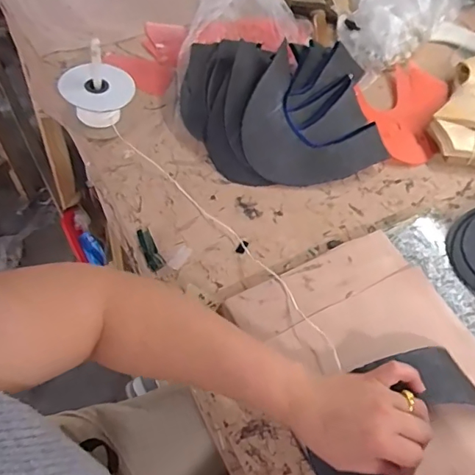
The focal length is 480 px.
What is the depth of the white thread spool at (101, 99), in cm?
62.5
